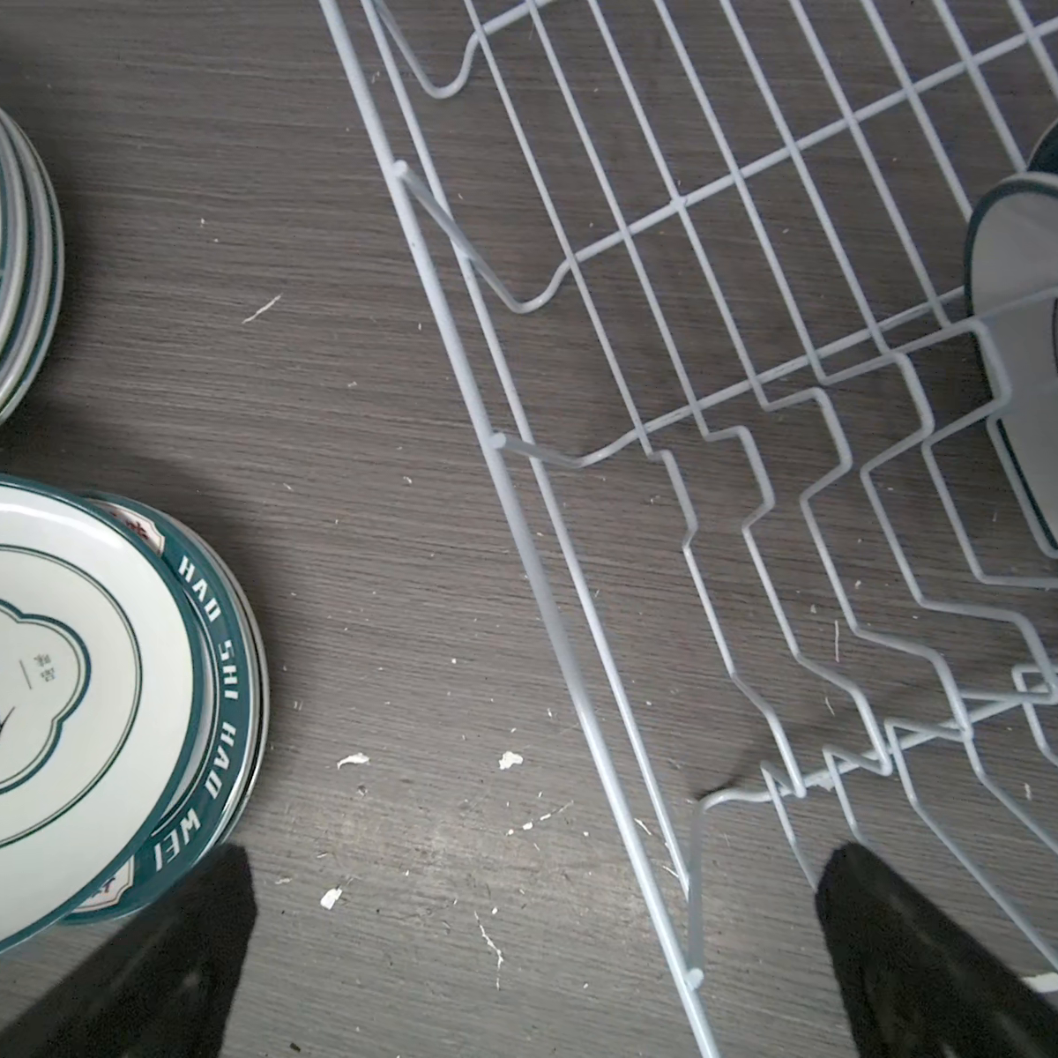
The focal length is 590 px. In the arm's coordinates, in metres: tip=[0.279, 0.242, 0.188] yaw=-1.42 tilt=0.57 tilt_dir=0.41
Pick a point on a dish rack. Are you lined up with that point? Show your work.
Dish rack: pixel (875, 270)
Where the gripper would land: (613, 691)
Offset right in the image: about 0.116 m
Offset up in the image: about 0.175 m
Image right, in the arm's axes = (cos(yaw), sin(yaw)) = (cos(-1.42), sin(-1.42)) = (0.150, -0.989)
Image up, in the arm's axes = (-sin(yaw), cos(yaw)) = (0.989, 0.150)
Move = offset right * image right + offset up * image up = 0.116 * (0.150, -0.989) + 0.175 * (0.989, 0.150) = (0.190, -0.088) m
Goal = tip + move = (0.279, 0.242) + (0.190, -0.088) = (0.469, 0.154) m
Length of the move = sqrt(0.190^2 + (-0.088)^2) = 0.209 m
Lined up (within 0.02 m)? 0.209 >= 0.02, so no
